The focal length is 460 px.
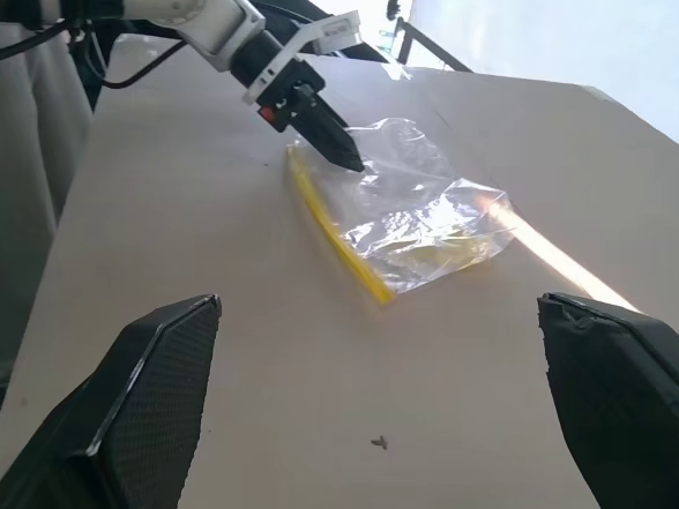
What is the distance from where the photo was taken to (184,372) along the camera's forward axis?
81mm

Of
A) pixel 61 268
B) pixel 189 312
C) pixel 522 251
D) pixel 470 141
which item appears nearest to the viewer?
pixel 189 312

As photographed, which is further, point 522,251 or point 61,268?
point 522,251

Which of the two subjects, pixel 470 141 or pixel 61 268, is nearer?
pixel 61 268

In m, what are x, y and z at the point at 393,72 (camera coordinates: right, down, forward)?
(0.082, -0.279, 0.695)

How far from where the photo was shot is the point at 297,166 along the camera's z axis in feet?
1.364

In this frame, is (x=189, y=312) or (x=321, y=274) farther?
(x=321, y=274)

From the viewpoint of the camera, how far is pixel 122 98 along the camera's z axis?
1.525 feet

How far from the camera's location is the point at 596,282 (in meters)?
0.389

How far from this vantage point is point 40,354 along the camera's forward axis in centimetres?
24.3

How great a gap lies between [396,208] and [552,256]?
14.6 centimetres

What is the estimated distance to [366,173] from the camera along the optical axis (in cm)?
43.5

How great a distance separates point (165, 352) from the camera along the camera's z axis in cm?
7.3

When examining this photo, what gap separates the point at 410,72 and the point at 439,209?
1.263 feet

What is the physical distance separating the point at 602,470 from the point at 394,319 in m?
0.236

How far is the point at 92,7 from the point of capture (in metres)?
0.328

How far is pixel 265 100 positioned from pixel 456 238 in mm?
202

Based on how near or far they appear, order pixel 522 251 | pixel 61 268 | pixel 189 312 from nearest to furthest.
pixel 189 312 → pixel 61 268 → pixel 522 251

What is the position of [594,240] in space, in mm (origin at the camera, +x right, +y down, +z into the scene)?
(247, -13, 438)

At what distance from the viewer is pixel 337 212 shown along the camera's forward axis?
38.3cm

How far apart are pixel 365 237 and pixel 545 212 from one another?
0.210 m

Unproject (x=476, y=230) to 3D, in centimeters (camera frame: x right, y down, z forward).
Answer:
(12.2, -2.1, 40.4)

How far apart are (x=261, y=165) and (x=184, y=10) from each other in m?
0.139
